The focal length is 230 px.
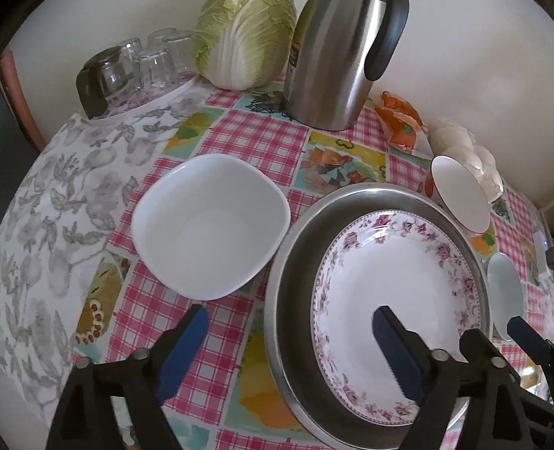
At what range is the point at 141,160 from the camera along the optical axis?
255 mm

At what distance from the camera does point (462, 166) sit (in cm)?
23.4

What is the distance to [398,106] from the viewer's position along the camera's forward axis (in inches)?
12.85

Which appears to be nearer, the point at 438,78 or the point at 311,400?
the point at 311,400

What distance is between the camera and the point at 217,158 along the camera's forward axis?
0.18 metres

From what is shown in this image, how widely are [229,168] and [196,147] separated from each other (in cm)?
11.4

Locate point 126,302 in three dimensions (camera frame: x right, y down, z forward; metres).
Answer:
(-0.145, 0.070, 0.176)

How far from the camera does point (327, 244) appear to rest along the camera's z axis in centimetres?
16.2

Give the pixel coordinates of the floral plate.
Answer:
[389,301]

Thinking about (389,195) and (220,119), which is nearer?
(389,195)

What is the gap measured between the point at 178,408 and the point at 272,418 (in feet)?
0.27

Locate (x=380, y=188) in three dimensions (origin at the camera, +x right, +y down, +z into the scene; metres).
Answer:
(0.093, -0.034, 0.190)

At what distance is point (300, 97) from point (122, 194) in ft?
0.87

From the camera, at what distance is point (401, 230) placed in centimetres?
19.1

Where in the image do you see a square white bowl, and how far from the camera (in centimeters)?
(210, 226), 21.4 centimeters

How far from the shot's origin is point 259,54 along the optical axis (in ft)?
0.86

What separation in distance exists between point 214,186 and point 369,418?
219mm

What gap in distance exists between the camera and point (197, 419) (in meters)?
0.13

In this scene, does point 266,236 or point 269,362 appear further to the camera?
point 266,236
